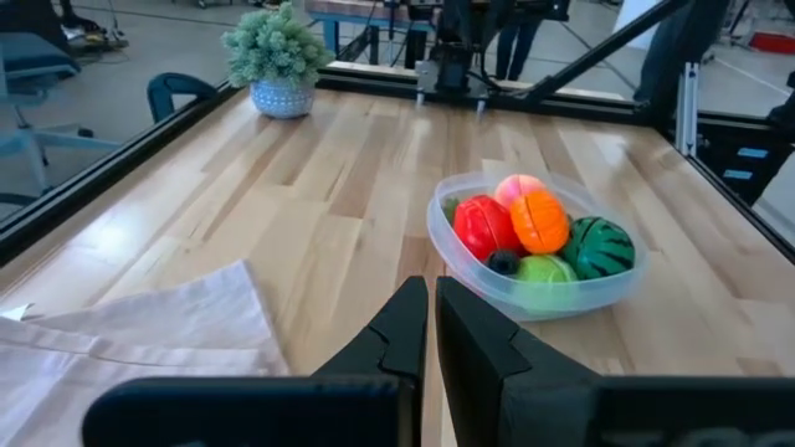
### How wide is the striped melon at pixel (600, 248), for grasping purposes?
5.3 cm

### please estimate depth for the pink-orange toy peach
36.3 cm

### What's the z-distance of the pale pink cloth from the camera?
28.3 cm

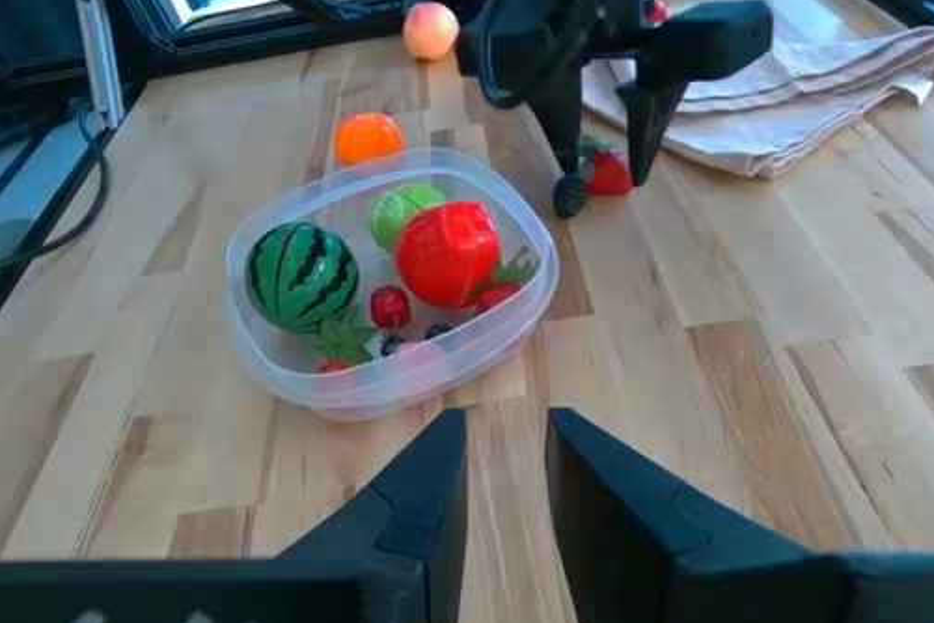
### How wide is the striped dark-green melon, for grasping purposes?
5.6 cm

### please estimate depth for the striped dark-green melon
30.3 cm

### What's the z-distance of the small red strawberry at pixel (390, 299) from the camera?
32.3 cm

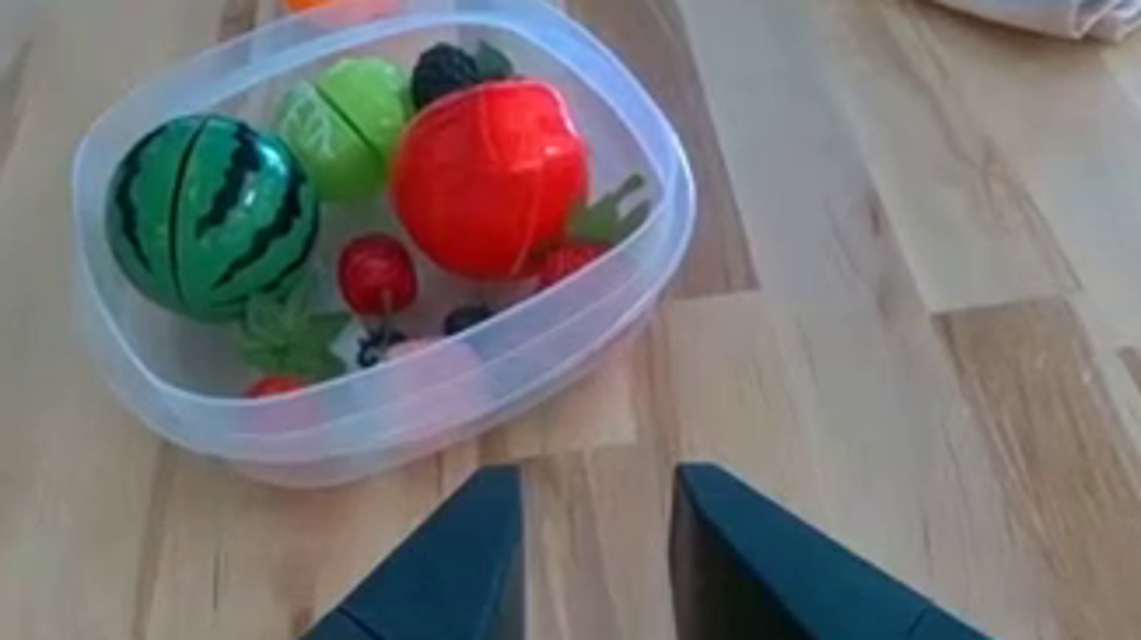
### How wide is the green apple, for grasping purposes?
3.8 cm

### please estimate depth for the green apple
32.8 cm

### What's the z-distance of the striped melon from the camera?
30.3 cm

